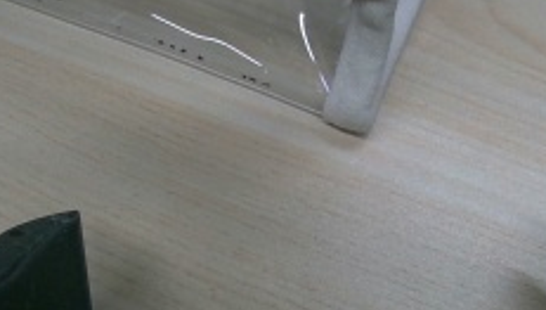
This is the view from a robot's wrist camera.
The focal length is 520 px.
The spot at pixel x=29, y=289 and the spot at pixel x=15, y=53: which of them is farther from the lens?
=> The spot at pixel x=15, y=53
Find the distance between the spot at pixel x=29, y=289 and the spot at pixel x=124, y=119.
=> Around 6.2 cm
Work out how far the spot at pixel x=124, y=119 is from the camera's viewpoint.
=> Around 12.2 cm
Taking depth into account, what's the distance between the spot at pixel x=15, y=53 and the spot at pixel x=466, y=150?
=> Around 11.3 cm
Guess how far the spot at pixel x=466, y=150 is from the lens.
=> Around 11.5 cm
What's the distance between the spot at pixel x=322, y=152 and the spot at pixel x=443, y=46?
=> Around 4.5 cm
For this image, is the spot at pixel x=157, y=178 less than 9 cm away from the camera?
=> No
